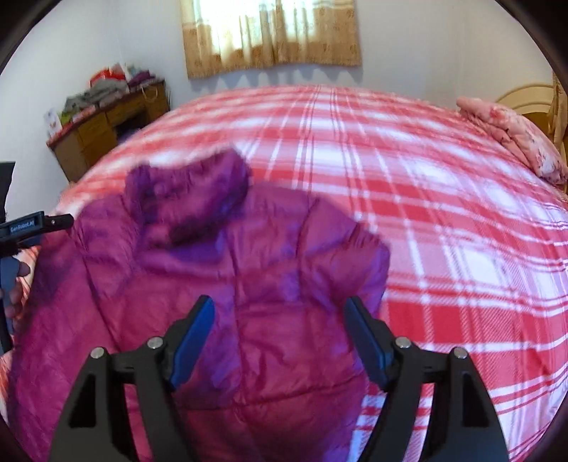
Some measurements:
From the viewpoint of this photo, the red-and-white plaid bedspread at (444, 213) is 19.8 cm away.
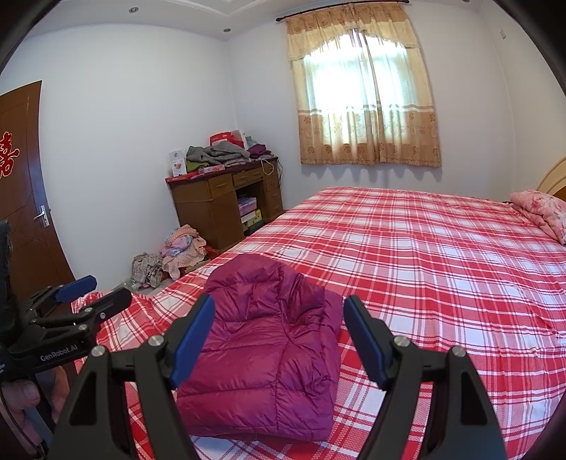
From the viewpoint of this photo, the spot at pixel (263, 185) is 226.8 cm away.
